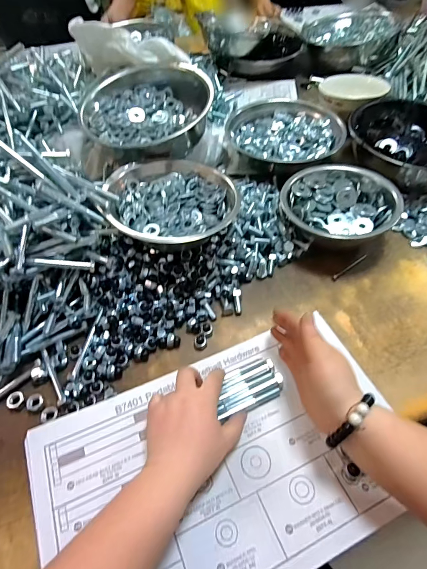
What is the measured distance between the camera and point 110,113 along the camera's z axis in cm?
56.7

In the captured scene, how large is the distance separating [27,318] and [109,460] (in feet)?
0.694

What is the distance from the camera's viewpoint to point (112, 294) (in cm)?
44.7

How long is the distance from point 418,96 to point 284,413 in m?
0.810

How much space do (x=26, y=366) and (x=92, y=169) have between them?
34.0 centimetres

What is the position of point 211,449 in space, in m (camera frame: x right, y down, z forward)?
(-0.002, 0.158, 0.316)

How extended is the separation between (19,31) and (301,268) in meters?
1.146

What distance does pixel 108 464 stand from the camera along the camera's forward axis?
0.347 m

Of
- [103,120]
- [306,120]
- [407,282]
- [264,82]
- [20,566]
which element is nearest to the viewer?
[20,566]

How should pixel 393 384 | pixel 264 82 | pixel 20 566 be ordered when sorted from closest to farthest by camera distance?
pixel 20 566 < pixel 393 384 < pixel 264 82

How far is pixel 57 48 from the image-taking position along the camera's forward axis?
67.5 centimetres

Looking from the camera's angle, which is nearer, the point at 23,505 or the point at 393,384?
the point at 23,505

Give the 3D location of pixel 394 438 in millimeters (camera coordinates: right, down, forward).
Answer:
(149, 127, 271)

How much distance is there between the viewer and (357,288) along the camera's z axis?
489 mm

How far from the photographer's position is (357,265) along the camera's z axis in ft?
1.689

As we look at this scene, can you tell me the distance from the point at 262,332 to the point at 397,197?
296mm

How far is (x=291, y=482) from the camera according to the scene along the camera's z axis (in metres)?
0.335

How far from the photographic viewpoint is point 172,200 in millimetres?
480

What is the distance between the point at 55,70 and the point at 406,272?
2.373 feet

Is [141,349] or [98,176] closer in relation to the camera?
[141,349]

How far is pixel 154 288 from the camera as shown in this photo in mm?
441

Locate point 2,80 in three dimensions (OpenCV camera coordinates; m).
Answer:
(-0.392, -0.379, 0.612)

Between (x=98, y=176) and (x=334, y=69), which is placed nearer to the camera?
(x=98, y=176)
